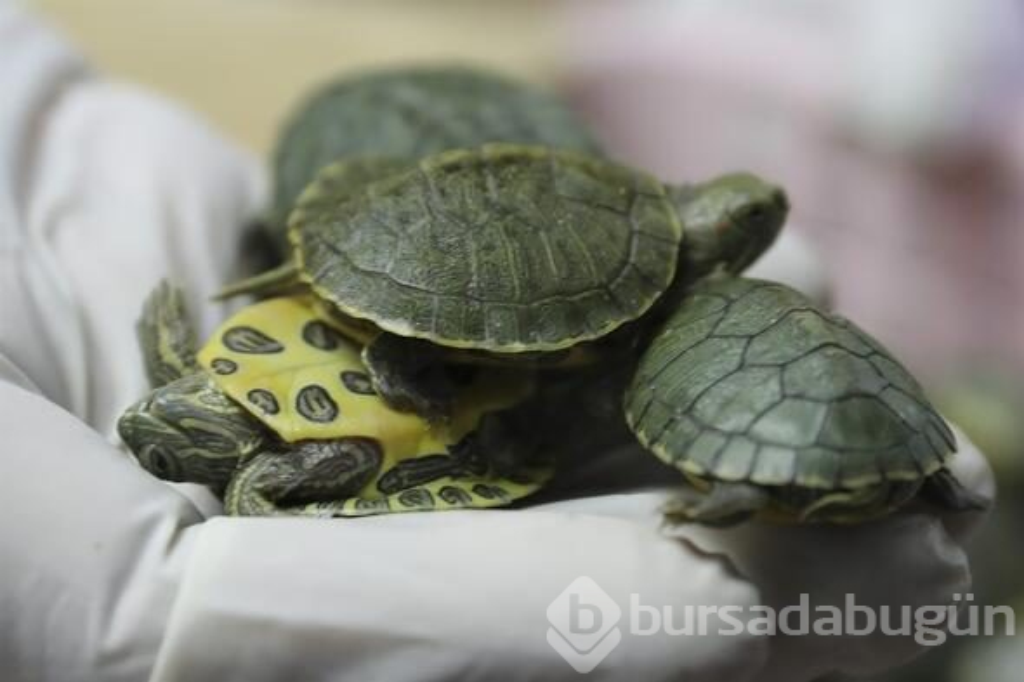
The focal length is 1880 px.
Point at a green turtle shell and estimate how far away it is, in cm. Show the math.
Pixel: (492, 249)
Edges: (297, 252), (679, 245)
Span in the image = √((679 - 297)² + (252 - 245)²) = 382 px
Actual span ≈ 4.0 cm
Depth = focal length × actual span / span in the image = 1880 × 4.0 / 382 = 19.7 cm
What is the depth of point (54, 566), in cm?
17.1
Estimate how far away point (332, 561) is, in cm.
17.2
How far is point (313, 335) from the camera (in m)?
0.202
